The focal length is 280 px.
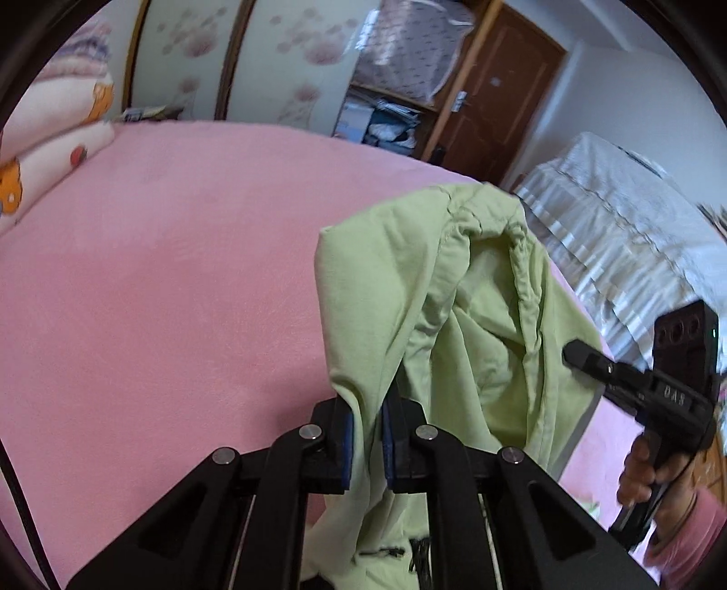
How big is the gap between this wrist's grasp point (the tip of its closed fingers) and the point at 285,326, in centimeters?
23.7

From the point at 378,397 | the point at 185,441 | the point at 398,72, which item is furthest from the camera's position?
the point at 398,72

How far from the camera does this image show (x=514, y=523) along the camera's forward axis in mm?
43

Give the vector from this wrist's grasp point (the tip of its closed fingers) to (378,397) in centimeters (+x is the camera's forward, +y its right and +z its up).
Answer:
(-3.5, 0.6, 0.2)

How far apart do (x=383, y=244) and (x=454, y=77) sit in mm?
1925

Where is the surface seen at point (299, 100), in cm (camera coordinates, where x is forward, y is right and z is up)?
(131.0, -37.8, 122.4)

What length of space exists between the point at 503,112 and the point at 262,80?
6.594ft

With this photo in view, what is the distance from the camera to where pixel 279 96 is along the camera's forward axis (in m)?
1.262

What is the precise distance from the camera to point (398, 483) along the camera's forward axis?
0.206 ft

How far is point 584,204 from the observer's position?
1.007 meters

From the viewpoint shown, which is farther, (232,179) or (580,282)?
(580,282)

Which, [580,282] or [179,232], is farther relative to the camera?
[580,282]

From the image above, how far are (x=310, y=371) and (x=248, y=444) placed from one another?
0.366ft

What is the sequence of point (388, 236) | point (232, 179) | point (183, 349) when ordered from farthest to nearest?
point (232, 179) → point (183, 349) → point (388, 236)

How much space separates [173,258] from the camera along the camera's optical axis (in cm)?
36.5

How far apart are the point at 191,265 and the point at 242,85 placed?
153.6 centimetres

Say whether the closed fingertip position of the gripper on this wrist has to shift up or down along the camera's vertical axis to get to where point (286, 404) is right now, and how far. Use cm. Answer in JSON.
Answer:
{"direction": "down", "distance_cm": 7.0}

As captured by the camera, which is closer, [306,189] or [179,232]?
[179,232]

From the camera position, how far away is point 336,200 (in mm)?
618

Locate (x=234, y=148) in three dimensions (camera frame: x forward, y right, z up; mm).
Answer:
(719, -405, 500)

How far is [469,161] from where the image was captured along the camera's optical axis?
222.6 centimetres

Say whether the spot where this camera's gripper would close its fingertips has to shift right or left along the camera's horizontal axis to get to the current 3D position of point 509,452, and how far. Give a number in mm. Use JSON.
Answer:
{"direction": "right", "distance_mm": 41}

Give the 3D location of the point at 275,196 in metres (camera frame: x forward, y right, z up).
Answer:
(0.563, -0.191, 0.241)

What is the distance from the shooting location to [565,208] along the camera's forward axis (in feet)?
3.640

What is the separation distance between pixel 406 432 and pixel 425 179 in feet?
3.302

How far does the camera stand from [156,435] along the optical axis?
0.203 metres

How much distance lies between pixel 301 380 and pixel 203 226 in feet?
1.129
